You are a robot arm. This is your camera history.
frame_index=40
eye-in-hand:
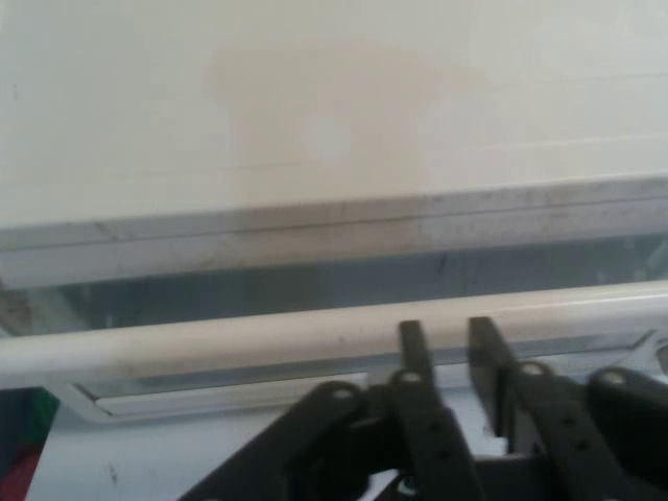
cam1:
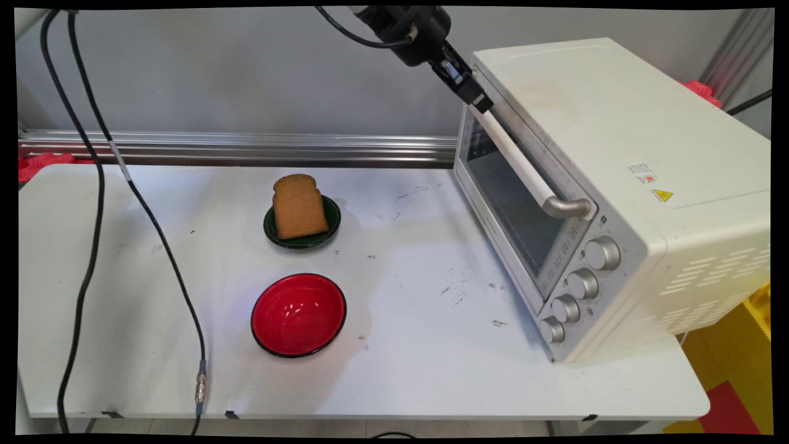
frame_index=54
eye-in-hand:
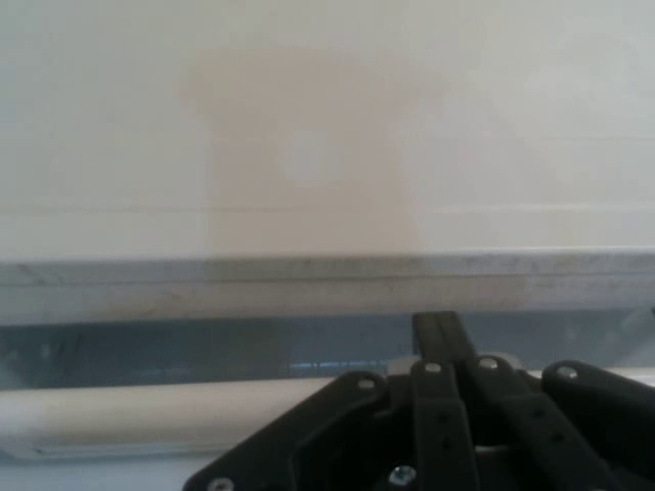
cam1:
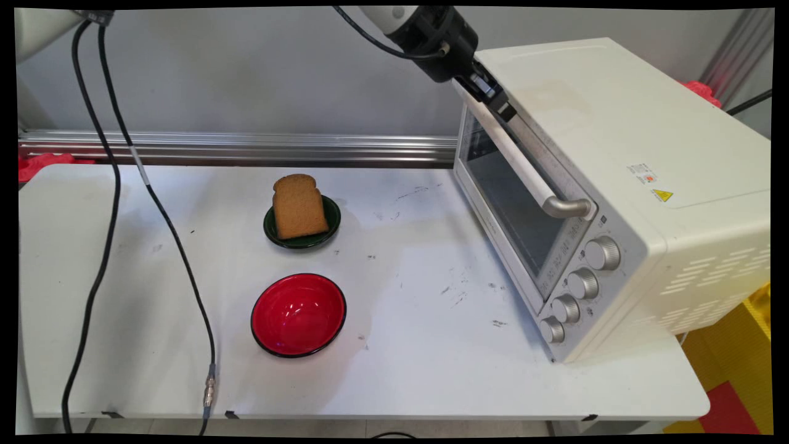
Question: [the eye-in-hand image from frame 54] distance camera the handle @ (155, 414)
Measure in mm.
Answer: 200

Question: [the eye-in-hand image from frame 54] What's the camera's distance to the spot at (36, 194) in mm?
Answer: 215

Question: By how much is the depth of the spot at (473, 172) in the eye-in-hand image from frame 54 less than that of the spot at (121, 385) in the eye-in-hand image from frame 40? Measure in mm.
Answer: 194

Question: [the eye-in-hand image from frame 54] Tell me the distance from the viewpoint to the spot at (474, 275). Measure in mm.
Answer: 230

